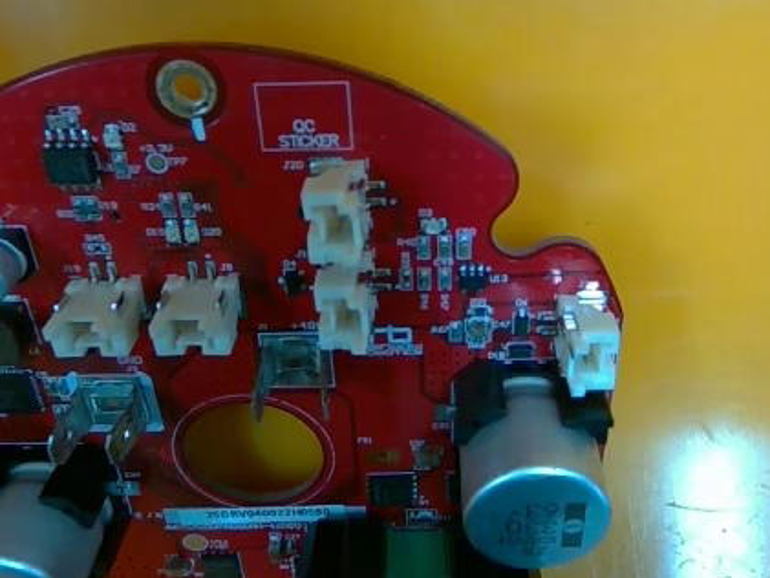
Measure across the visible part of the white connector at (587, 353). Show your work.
Real size: about 1.1 cm
Edges: (587, 302), (587, 394)
Size in pixels = 394 - 302 = 92 px
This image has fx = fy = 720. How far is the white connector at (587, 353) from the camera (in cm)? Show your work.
Depth = focal length * real size / size in pixels = 720 * 1.1 / 92 = 8.6 cm
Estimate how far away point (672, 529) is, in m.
0.114
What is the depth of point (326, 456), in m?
0.095
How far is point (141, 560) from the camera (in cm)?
10.9
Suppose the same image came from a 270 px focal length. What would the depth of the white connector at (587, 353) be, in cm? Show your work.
Depth = focal length * real size / size in pixels = 270 * 1.1 / 92 = 3.2 cm
